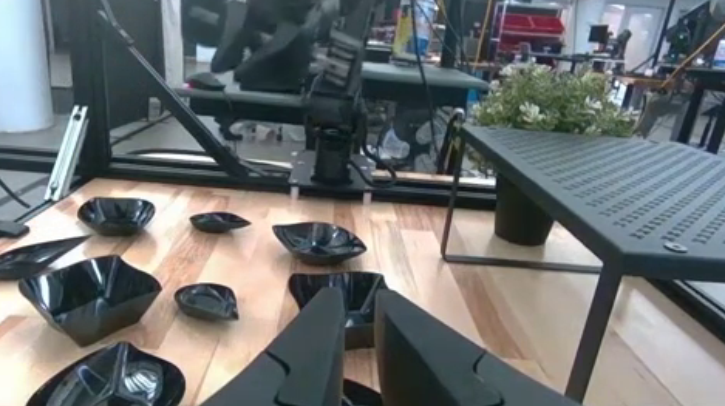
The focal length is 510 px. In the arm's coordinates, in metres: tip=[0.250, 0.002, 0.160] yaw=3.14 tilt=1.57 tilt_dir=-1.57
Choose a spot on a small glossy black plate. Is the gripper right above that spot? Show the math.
Small glossy black plate: at (206, 300)
Spot straight below the gripper: below the picture
Gap right in the picture ≈ -0.084 m
Gap up in the picture ≈ 0.266 m
Picture right, in the arm's axes = (cos(yaw), sin(yaw)) = (cos(3.14), sin(3.14)) = (-1.000, 0.002)
Picture up, in the arm's axes = (-sin(yaw), cos(yaw)) = (-0.002, -1.000)
Move = gap right × picture right + gap up × picture up = -0.084 × (-1.000, 0.002) + 0.266 × (-0.002, -1.000) = (0.083, -0.266) m
Goal = tip + move = (0.250, 0.002) + (0.083, -0.266) = (0.333, -0.264) m
Distance to move = √(0.083² + (-0.266)²) = 0.279 m
Lined up (within 0.02 m)? 0.279 ≥ 0.02, so no
